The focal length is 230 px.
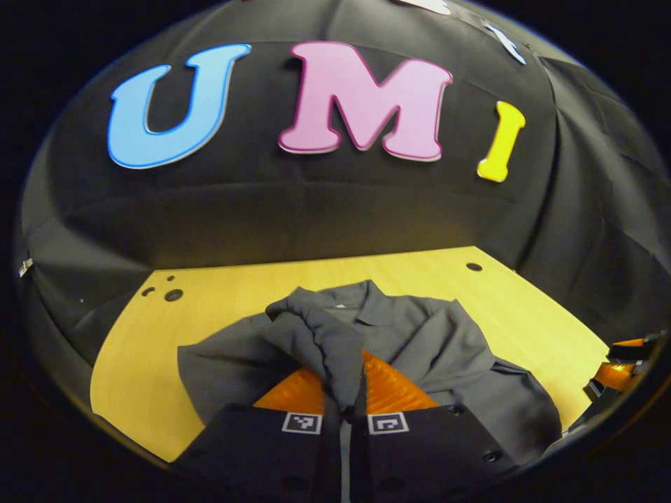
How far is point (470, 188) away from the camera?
51.9cm

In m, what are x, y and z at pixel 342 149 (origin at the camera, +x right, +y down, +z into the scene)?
(0.013, -0.231, 0.406)

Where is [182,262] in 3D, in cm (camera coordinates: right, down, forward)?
(-41.6, 3.0, 50.7)

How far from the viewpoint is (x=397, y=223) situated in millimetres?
553

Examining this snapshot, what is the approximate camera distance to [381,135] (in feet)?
1.295

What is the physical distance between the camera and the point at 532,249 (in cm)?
58.3

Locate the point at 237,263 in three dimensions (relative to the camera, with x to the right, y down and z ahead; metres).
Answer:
(-0.258, 0.035, 0.547)

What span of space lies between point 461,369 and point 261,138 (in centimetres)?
55.6

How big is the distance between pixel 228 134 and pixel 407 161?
1.236 feet

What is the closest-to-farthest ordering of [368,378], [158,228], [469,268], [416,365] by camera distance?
[368,378] → [416,365] → [158,228] → [469,268]

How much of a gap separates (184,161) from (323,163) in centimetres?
28.7

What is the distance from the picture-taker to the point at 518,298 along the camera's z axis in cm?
42.6

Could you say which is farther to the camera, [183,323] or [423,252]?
[423,252]

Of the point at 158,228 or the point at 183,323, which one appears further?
the point at 158,228

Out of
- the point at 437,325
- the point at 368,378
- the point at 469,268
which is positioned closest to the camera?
the point at 368,378

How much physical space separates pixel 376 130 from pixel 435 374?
498 mm

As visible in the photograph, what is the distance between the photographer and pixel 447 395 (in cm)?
21.7

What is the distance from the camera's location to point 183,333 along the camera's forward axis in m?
0.330

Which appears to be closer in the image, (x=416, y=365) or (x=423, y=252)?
(x=416, y=365)

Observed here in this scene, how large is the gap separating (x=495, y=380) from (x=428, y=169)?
1.658 feet

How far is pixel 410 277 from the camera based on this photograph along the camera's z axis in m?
0.533

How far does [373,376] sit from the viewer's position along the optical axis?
9.7 centimetres

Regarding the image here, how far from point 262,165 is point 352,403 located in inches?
17.35
